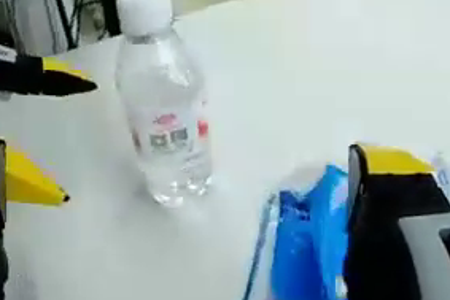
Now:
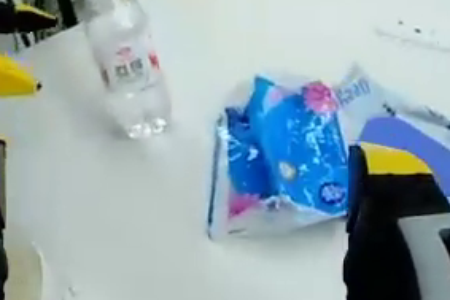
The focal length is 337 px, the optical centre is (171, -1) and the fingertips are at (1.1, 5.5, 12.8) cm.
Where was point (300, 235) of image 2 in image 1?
out of view
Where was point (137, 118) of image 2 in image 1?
[172, 187]
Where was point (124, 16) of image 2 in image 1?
[171, 74]
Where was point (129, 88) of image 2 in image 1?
[166, 159]
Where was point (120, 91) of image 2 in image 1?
[154, 161]
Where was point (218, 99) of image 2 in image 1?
[274, 179]
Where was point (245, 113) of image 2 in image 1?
[305, 200]
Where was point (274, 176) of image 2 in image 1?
[325, 293]
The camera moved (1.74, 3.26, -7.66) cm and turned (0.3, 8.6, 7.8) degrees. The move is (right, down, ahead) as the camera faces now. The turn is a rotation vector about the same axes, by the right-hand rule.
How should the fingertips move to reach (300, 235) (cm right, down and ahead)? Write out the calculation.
Same point in image 1: out of view, so can't triangulate
Estimated depth ≈ 17.8 cm
Right of the camera ≈ 8.9 cm
Down from the camera ≈ 16.3 cm
Offset = (right, down, depth) − fingertips = (8.9, 16.3, 17.8) − (1.1, 5.5, 12.8) = (7.8, 10.8, 5.0) cm
Is that point where the fingertips would close? no
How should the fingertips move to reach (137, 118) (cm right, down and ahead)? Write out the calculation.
Same point in image 1: (172, 187)
Lens distortion: too large to triangulate
Estimated depth ≈ 30.2 cm
Right of the camera ≈ -3.2 cm
Down from the camera ≈ 11.2 cm
Offset = (right, down, depth) − fingertips = (-3.2, 11.2, 30.2) − (1.1, 5.5, 12.8) = (-4.3, 5.7, 17.4) cm
Is that point where the fingertips would close? no
